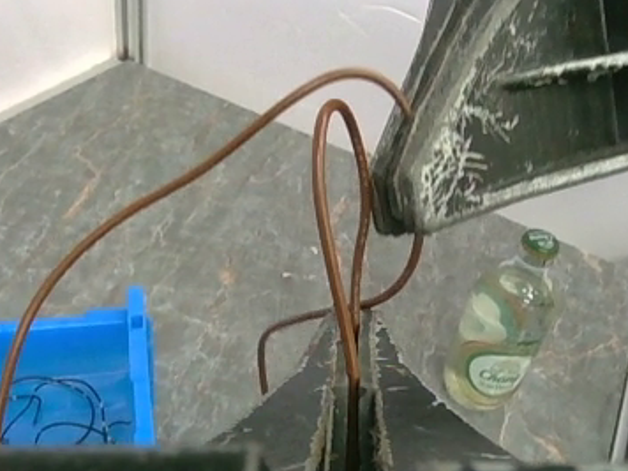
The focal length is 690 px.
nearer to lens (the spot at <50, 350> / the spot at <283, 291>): the spot at <50, 350>
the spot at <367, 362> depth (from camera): 4.4 inches
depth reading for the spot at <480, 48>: 5.1 inches
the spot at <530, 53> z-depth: 5.5 inches
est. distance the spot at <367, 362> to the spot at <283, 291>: 20.9 inches
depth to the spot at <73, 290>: 24.0 inches
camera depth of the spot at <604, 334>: 25.8 inches
